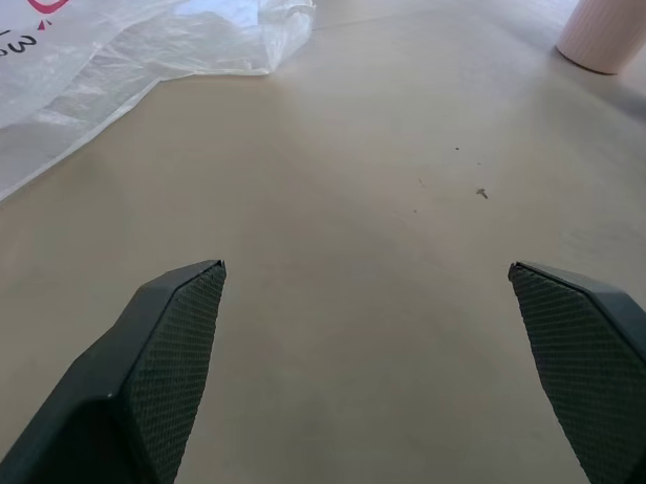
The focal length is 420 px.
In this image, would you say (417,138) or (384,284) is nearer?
(384,284)

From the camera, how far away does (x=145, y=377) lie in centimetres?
6.1

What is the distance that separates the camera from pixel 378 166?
0.24m

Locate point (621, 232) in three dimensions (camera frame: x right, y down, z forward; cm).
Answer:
(17.1, -0.6, 23.5)

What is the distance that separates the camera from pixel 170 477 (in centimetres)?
6.8

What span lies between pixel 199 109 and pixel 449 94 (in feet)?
0.60

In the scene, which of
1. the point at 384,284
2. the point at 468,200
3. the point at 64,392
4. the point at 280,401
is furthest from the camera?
the point at 468,200

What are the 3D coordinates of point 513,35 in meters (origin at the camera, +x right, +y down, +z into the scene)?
(0.193, -0.211, 0.418)

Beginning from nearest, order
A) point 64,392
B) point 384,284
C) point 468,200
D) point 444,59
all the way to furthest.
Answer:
point 64,392
point 384,284
point 468,200
point 444,59

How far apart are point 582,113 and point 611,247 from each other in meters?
0.16

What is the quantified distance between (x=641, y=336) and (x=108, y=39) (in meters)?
0.27

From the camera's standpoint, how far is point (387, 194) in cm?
22.2

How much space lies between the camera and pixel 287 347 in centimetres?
14.0

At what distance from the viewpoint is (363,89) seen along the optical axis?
0.951 ft

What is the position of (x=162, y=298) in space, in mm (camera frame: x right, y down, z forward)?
(-29, 10, 74)

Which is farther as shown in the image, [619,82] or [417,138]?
[619,82]

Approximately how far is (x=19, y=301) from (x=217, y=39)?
0.21m

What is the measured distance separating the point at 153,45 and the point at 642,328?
0.28 meters

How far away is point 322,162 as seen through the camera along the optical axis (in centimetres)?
23.1

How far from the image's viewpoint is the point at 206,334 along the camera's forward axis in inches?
3.54

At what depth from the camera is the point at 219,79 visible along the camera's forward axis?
0.870 feet

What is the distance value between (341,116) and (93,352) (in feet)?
0.75

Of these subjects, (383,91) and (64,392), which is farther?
(383,91)
